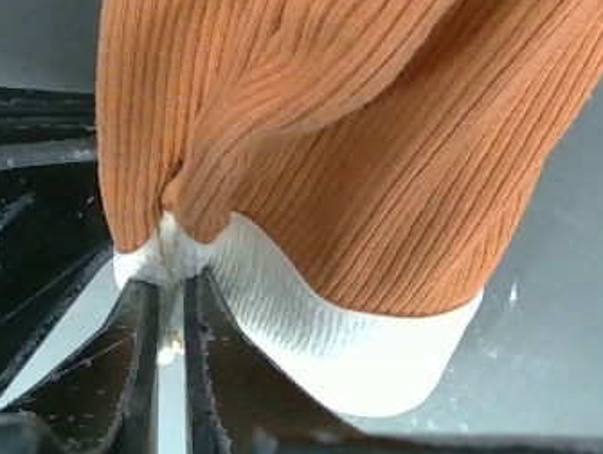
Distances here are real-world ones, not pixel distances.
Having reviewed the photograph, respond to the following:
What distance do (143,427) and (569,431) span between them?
0.404ft

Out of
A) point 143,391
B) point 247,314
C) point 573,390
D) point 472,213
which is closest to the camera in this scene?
point 143,391

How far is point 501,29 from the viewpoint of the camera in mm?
91

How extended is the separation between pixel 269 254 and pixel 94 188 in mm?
34

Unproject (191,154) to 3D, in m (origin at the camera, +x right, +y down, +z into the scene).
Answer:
(-0.018, -0.012, 0.114)

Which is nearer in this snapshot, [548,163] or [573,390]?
[548,163]

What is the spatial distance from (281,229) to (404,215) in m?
0.022

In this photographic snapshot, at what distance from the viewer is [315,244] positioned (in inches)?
4.63

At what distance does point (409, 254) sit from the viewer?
0.375 ft

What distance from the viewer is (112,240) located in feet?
0.433

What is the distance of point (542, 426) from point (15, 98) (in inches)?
5.21

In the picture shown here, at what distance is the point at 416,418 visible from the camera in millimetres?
176

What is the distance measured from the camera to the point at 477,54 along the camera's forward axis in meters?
0.093

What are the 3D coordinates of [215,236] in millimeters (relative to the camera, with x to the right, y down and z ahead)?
(-16, 2, 126)

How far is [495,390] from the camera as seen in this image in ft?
0.541

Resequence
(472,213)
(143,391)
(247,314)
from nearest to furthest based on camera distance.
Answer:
1. (143,391)
2. (472,213)
3. (247,314)

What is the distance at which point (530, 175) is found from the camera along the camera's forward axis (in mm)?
108

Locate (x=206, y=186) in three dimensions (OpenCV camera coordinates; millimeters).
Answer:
(-16, -7, 115)

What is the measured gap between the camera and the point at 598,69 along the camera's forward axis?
10.0 centimetres

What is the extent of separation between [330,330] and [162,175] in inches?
1.54

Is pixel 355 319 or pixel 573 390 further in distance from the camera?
pixel 573 390

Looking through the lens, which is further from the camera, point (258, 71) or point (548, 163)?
point (548, 163)

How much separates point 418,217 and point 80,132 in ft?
0.191
